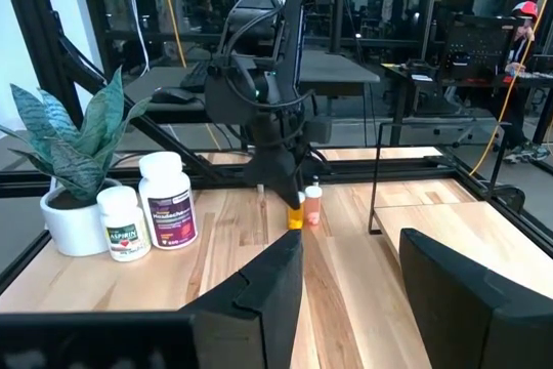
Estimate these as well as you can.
How much reach is still needed along the approach axis to get level with the white cap at (117, 198)? A rough figure will do.
11 inches.
Along the direction of approach, how far does the small white-capped medicine bottle at (165, 185) lie ahead of the tips? A rough figure will do.
12 inches.
distance left right from fingers to the white cap at (117, 198)? A rough figure will do.
Left by 11 inches.
The small white-capped medicine bottle at (165, 185) sideways from the fingers: how far? A rough figure will do.
Left by 9 inches.
